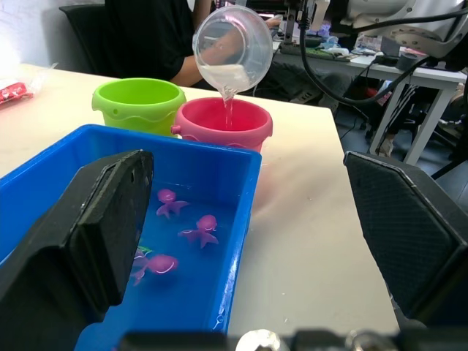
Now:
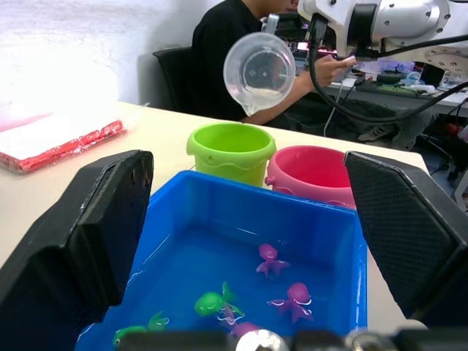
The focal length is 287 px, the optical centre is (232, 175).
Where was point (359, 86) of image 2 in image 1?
[283, 49]
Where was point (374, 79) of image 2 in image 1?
[297, 42]
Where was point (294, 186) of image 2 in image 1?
[198, 133]
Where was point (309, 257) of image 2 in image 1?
[217, 198]
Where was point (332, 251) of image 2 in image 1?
[236, 191]
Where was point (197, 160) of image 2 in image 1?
[103, 115]
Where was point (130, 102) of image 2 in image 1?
[37, 64]
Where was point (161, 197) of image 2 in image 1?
[58, 149]
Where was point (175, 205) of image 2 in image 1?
[78, 159]
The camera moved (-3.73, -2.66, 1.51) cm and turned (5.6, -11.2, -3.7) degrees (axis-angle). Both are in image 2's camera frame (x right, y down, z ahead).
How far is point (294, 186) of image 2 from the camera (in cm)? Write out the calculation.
Match in image 1: (198, 133)
Lens distortion: small
Without the rotation = (198, 133) rotated by (-5.6, 11.2, 3.7) degrees = (256, 161)
Disparity in x = 256 − 294 = -38 px
Pixels from centre = 256 − 232 = 24 px
Depth = (focal length × move right − pixels from centre × move ahead) ÷ disparity = (287 × (-3.73) − 24 × 1.51) ÷ (-38) = (-1070.51 − 36.24) ÷ (-38) = -1106.75 ÷ (-38) = 29.1 cm
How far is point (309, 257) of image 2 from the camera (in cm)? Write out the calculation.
Match in image 1: (217, 198)
Lens distortion: small
Without the rotation = (217, 198) rotated by (-5.6, 11.2, 3.7) degrees = (271, 228)
Disparity in x = 271 − 309 = -38 px
Pixels from centre = 271 − 232 = 39 px
Depth = (focal length × move right − pixels from centre × move ahead) ÷ disparity = (287 × (-3.73) − 39 × 1.51) ÷ (-38) = (-1070.51 − 58.89) ÷ (-38) = -1129.4 ÷ (-38) = 29.7 cm
